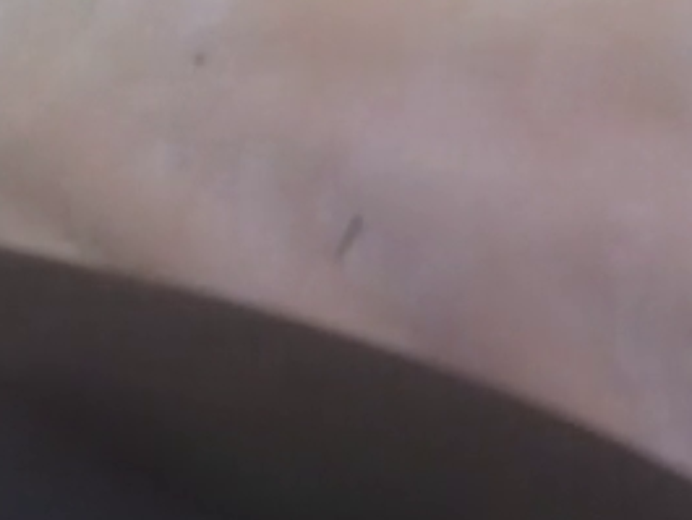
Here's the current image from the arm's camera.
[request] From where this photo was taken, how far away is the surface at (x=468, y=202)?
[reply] approximately 136 mm
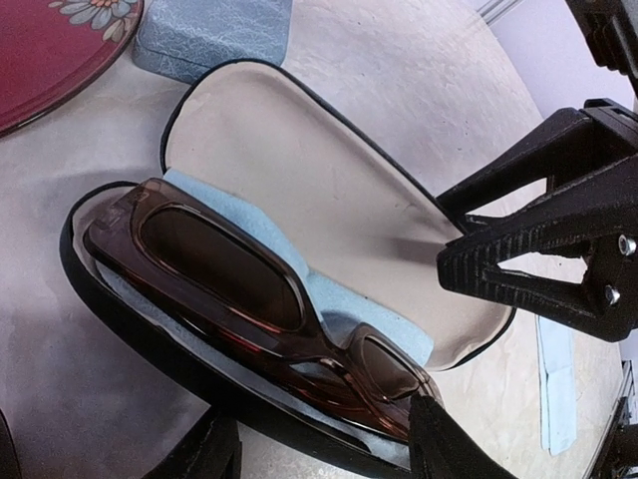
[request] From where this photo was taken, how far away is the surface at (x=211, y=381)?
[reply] approximately 73 mm
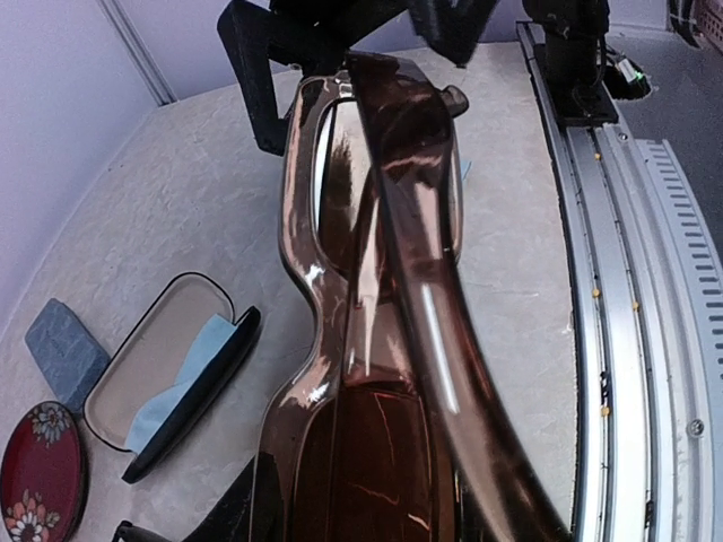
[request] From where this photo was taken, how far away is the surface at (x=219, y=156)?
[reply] approximately 493 mm
